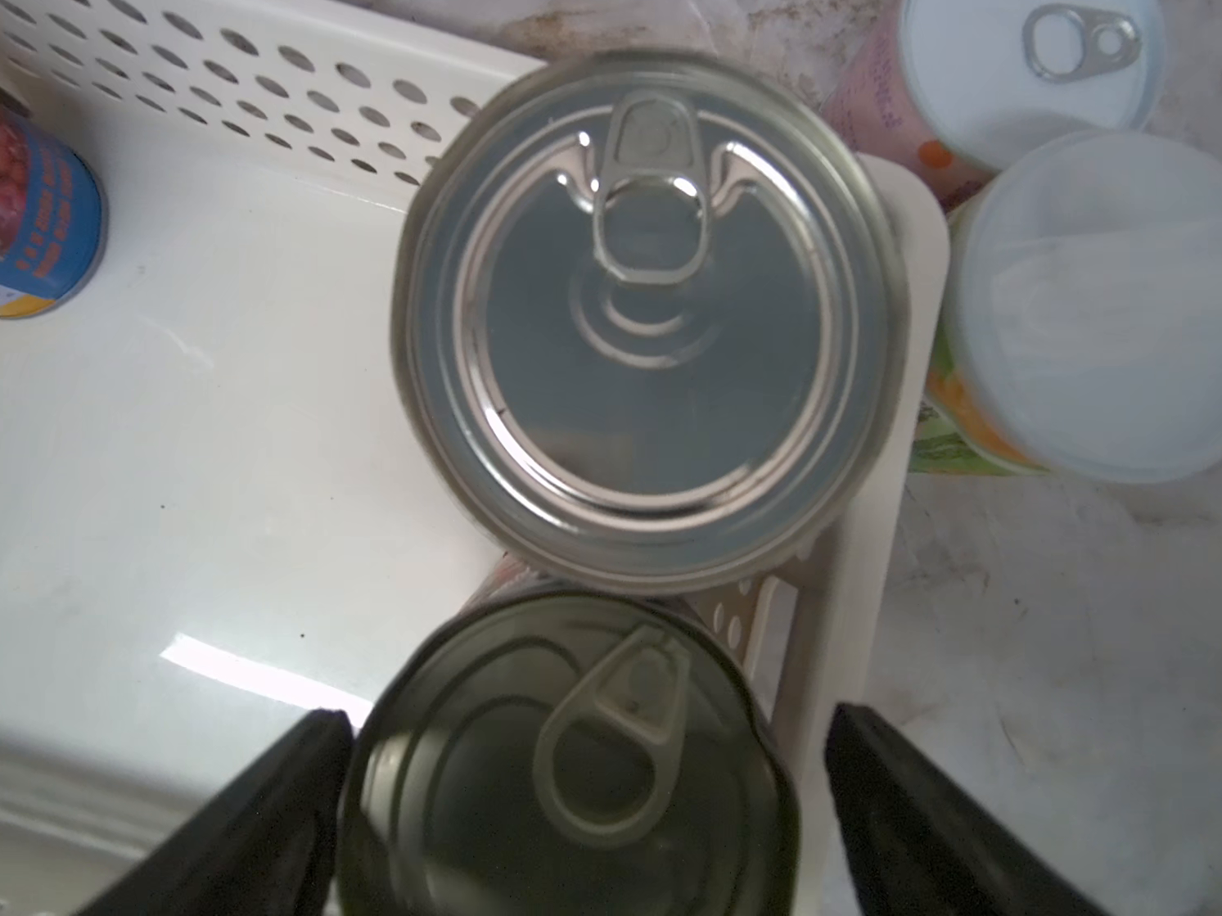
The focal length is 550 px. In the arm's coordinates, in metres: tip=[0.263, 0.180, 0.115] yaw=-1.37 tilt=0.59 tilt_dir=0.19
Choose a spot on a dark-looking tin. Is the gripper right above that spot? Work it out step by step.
Dark-looking tin: pixel (567, 767)
Spot straight below the gripper: (597, 737)
Gap right in the image: about -0.005 m
Gap up in the image: about -0.001 m
Image right, in the arm's axes = (cos(yaw), sin(yaw)) = (cos(-1.37), sin(-1.37)) = (0.199, -0.980)
Image up, in the arm's axes = (-sin(yaw), cos(yaw)) = (0.980, 0.199)
Move = gap right * image right + gap up * image up = -0.005 * (0.199, -0.980) + (-0.001) * (0.980, 0.199) = (-0.002, 0.005) m
New position = tip + move = (0.263, 0.180) + (-0.002, 0.005) = (0.261, 0.185) m
Length of the move = sqrt((-0.002)^2 + 0.005^2) = 0.005 m
Lined up (within 0.02 m)? 0.005 < 0.02, so yes
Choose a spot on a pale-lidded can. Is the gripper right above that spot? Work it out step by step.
Pale-lidded can: pixel (1111, 299)
Spot straight below the gripper: (597, 737)
Gap right in the image: about 0.113 m
Gap up in the image: about 0.080 m
Image right, in the arm's axes = (cos(yaw), sin(yaw)) = (cos(-1.37), sin(-1.37)) = (0.199, -0.980)
Image up, in the arm's axes = (-sin(yaw), cos(yaw)) = (0.980, 0.199)
Move = gap right * image right + gap up * image up = 0.113 * (0.199, -0.980) + 0.080 * (0.980, 0.199) = (0.101, -0.095) m
New position = tip + move = (0.263, 0.180) + (0.101, -0.095) = (0.364, 0.085) m
Length of the move = sqrt(0.101^2 + (-0.095)^2) = 0.139 m
Lined up (within 0.02 m)? 0.139 >= 0.02, so no
